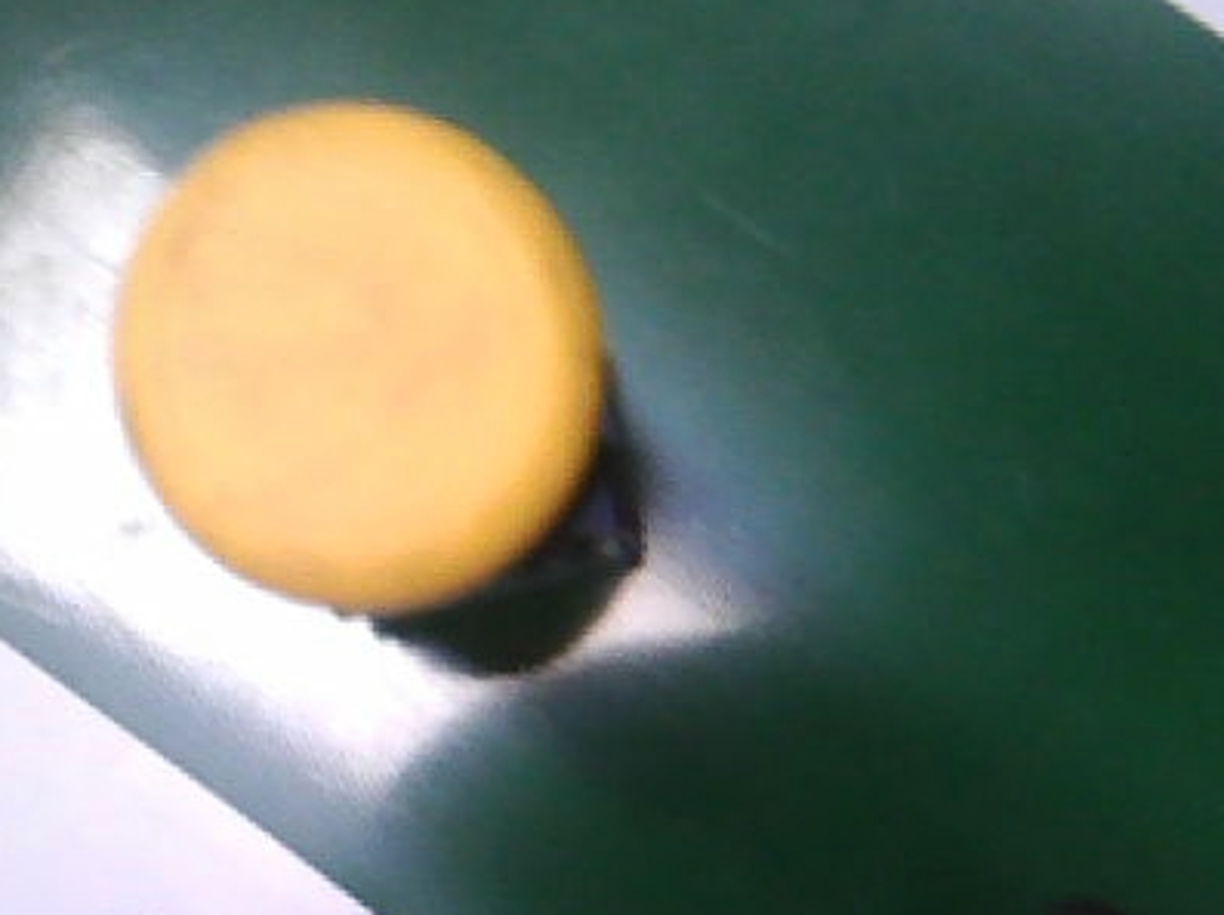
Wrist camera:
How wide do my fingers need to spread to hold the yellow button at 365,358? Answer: Side to side, the width of the yellow button at 365,358 is about 3.3 cm.
